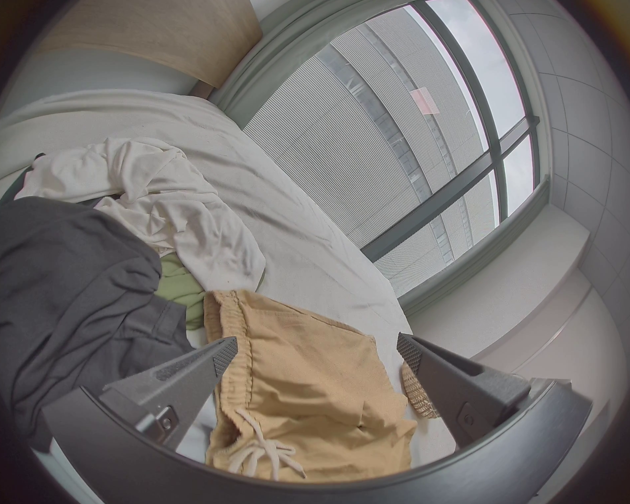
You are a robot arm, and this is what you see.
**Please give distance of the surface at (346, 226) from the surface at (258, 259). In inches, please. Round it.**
around 45in

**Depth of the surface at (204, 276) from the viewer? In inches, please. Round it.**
around 7in

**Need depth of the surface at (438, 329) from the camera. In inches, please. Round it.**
around 61in

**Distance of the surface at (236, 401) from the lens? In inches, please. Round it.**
around 4in

